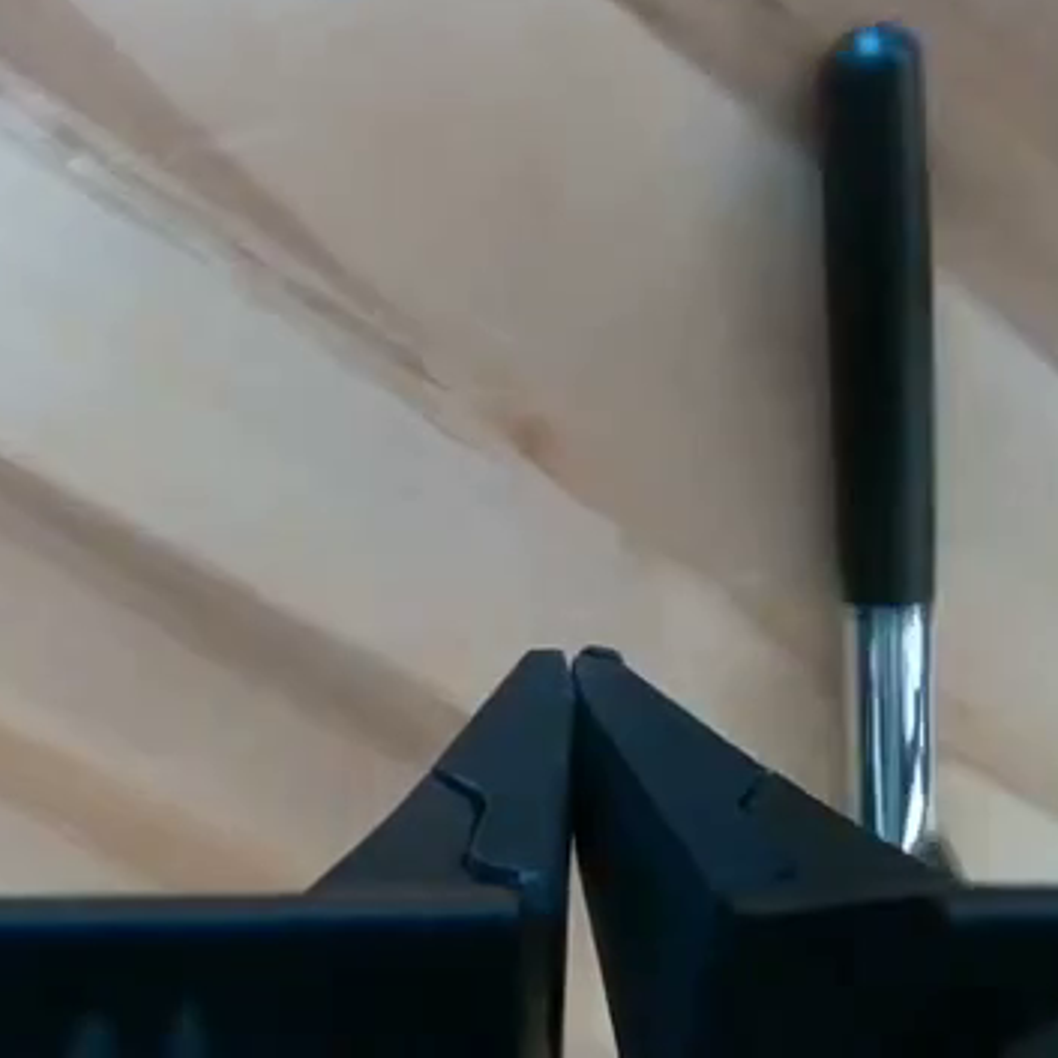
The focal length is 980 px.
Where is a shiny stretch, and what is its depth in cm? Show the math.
Location: (885, 627)
Opposite edges: (846, 732), (933, 730)
Apparent span = sqrt((933 - 846)^2 + (732 - 730)^2) = 87 px
Physical span ≈ 1.2 cm
Distance = focal length * physical span / apparent span = 980 * 1.2 / 87 = 13.5 cm
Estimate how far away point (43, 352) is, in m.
0.119
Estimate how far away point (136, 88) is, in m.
0.105
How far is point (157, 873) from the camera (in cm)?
16.3
